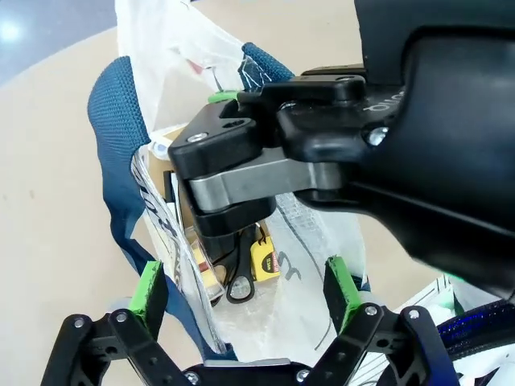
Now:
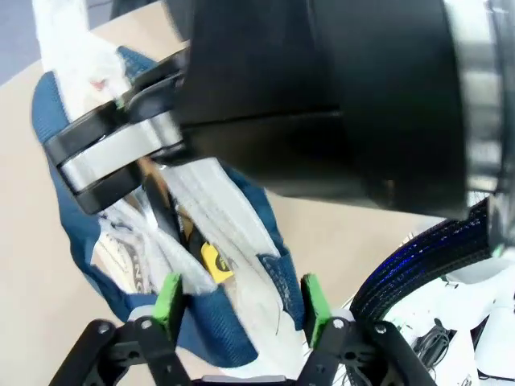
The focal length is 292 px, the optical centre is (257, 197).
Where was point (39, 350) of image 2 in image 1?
[49, 311]
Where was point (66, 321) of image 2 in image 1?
[87, 293]
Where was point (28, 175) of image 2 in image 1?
[89, 144]
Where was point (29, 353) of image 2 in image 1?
[38, 312]
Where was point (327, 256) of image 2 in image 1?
hidden
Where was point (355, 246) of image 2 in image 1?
[385, 294]
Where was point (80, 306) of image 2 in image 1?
[105, 283]
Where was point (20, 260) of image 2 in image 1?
[58, 222]
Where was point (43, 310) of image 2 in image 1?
[67, 275]
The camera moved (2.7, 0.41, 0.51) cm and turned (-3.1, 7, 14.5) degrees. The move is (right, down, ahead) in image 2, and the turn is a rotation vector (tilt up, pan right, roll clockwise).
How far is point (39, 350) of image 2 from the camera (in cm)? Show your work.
Match in image 1: (49, 311)
Lens distortion: too large to triangulate
Depth by eye ≈ 30.5 cm
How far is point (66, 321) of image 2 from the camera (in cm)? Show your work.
Match in image 1: (87, 293)
Lens distortion: too large to triangulate
Depth by eye ≈ 32.4 cm
